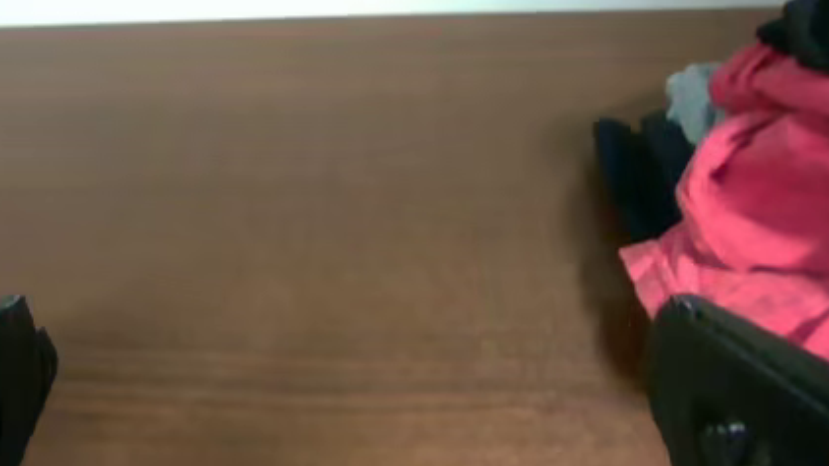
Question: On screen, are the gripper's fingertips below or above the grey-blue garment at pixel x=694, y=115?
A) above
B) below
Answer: B) below

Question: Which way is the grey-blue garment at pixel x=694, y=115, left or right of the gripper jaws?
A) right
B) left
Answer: A) right

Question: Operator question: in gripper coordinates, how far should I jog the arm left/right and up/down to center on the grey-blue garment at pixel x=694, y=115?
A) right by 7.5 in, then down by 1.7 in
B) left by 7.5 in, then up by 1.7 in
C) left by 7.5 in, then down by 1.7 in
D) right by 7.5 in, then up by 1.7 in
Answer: A) right by 7.5 in, then down by 1.7 in

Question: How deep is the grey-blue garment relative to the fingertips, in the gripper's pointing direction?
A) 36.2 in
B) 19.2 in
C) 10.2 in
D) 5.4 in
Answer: C) 10.2 in

